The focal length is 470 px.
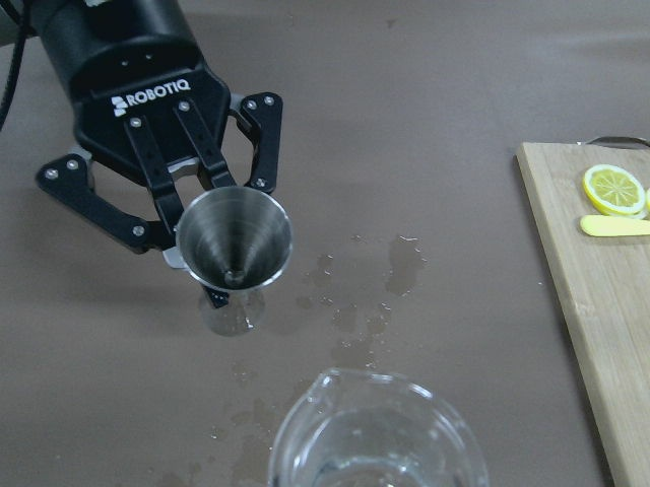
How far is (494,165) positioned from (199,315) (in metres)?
0.330

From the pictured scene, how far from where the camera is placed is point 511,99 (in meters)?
0.545

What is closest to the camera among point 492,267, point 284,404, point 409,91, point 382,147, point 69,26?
point 69,26

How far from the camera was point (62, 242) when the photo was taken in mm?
408

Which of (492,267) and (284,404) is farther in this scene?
(492,267)

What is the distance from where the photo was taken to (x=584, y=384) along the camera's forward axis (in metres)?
0.376

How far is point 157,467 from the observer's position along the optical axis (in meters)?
0.324

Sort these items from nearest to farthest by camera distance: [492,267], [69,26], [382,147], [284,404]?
[69,26] → [284,404] → [492,267] → [382,147]

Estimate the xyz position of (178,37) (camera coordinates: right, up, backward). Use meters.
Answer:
(-0.079, 0.109, -0.249)

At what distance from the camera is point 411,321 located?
0.394 metres

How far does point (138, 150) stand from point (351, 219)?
0.768 feet

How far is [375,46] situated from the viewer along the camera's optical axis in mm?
580

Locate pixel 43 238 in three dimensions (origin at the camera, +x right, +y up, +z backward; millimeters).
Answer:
(-247, 3, -408)

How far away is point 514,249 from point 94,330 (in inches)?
14.57

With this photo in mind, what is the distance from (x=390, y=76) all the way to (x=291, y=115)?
134 mm

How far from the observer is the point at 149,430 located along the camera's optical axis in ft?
1.101

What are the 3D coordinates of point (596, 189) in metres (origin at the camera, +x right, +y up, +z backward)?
(0.259, 0.051, -0.450)

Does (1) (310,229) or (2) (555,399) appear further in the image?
(1) (310,229)

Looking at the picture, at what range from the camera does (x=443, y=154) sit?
494 millimetres

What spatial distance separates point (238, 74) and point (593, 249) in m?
0.410

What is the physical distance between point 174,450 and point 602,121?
55.1cm

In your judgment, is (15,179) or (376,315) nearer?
(376,315)

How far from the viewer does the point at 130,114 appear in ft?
0.828
